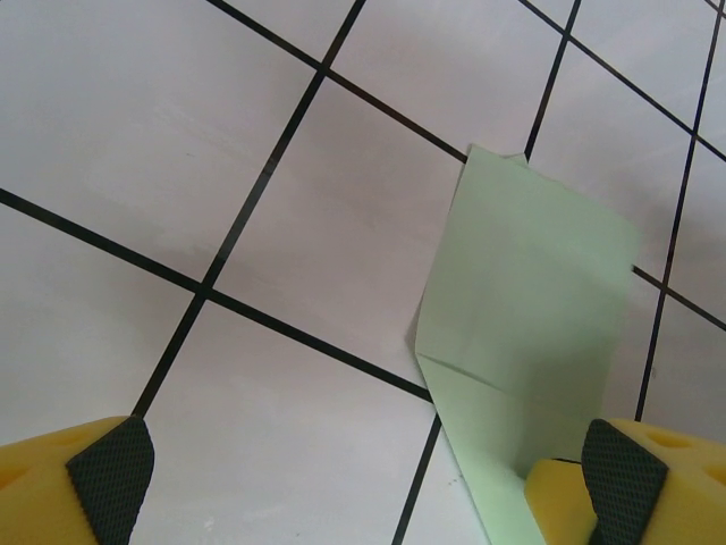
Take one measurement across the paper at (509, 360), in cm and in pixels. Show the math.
Real span ≈ 14.7 cm
Endpoints: (472, 500), (557, 182)
Apparent span = sqrt((557 - 472)^2 + (500 - 182)^2) = 329 px
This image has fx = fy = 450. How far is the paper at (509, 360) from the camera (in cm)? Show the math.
Distance = focal length * real span / apparent span = 450 * 14.7 / 329 = 20.1 cm
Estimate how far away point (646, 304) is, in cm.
22.2
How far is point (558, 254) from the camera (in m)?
0.207
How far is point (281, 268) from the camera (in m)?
0.161
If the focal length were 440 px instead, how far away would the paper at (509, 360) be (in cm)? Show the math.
Distance = focal length * real span / apparent span = 440 * 14.7 / 329 = 19.7 cm
